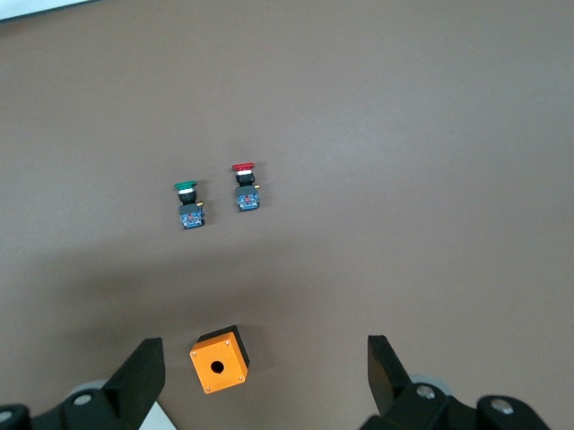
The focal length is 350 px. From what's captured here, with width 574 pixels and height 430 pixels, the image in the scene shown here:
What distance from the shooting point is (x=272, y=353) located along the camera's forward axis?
0.637m

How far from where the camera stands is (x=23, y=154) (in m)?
0.611

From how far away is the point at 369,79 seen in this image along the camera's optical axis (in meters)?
0.586

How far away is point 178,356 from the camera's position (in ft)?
2.100

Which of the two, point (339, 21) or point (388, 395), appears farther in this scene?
point (339, 21)

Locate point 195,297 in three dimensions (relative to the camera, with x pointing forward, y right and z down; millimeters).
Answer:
(629, -171, 148)

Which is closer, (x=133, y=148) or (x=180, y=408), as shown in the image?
(x=133, y=148)

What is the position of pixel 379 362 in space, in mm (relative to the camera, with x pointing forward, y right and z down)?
(127, 33, 54)

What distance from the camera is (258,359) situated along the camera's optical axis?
2.094 ft

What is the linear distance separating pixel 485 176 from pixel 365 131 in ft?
0.735

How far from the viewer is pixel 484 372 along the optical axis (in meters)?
0.631

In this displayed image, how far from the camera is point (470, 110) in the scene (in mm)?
588

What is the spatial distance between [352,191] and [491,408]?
1.715 feet

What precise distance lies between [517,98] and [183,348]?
73.4cm

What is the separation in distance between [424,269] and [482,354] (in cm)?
19.5

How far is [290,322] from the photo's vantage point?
0.630 metres

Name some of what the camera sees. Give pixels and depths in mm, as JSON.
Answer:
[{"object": "orange box", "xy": [219, 359], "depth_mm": 573}]

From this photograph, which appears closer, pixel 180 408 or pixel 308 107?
pixel 308 107
